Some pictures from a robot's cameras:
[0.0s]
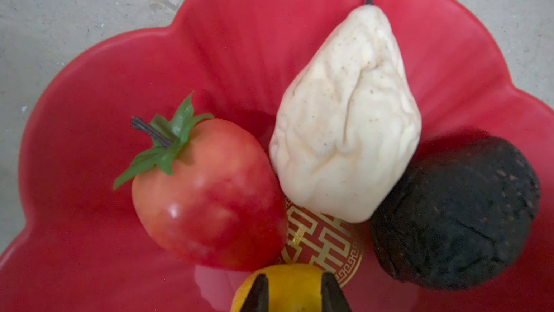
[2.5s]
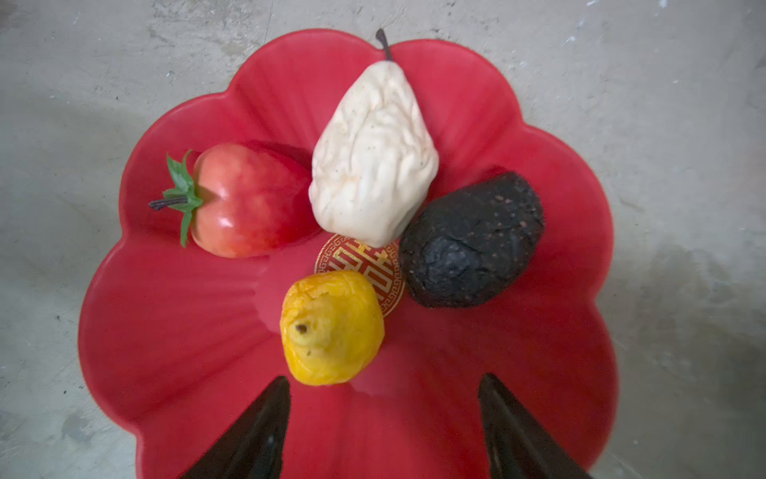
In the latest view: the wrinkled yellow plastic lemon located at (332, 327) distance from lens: 12.5 centimetres.
